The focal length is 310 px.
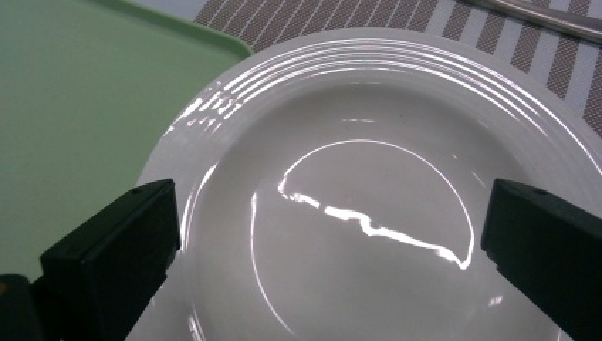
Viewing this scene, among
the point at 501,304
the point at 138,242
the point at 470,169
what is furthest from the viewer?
the point at 470,169

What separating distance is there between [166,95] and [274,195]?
0.338ft

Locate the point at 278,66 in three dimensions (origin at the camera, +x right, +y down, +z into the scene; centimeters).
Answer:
(-1.1, -5.5, 16.3)

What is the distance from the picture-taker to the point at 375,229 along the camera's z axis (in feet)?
0.499

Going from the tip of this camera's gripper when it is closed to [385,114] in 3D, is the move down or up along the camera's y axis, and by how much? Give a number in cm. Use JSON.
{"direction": "up", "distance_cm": 3.7}

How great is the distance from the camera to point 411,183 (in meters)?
0.159

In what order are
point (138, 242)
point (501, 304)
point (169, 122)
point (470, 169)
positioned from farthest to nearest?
point (169, 122), point (470, 169), point (501, 304), point (138, 242)

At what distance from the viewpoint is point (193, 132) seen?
0.152 meters

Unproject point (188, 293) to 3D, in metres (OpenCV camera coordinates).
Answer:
(-0.047, 0.052, 0.129)

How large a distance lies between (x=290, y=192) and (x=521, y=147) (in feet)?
0.365

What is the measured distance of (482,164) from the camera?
151mm

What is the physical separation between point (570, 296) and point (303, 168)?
118 millimetres

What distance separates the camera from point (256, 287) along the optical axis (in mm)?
144

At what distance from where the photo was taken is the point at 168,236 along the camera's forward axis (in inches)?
3.27

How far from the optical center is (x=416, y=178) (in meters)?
0.160

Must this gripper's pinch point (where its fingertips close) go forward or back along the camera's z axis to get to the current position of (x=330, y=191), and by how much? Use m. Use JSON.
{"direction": "forward", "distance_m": 0.048}

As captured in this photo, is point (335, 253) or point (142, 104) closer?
point (335, 253)

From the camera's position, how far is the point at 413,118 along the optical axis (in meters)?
0.163

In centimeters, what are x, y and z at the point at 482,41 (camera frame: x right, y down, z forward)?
(11.8, -8.3, 19.9)

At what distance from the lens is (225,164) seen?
152 mm

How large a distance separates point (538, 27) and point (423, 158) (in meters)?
0.130

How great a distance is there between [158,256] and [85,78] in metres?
0.192

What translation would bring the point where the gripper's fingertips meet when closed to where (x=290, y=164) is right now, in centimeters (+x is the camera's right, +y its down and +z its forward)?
(-1.4, -1.0, 5.4)

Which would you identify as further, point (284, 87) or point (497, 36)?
point (497, 36)

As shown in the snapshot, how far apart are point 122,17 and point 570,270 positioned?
283mm

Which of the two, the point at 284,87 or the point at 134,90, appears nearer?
the point at 284,87

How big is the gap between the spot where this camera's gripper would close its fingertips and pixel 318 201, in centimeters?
4.7
